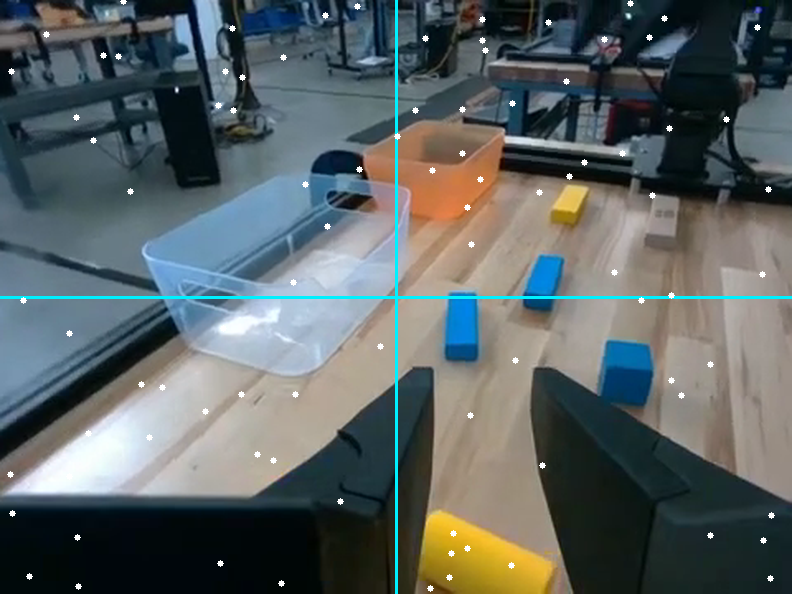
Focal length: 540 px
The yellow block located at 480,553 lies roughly 16.0 cm from the fingertips.
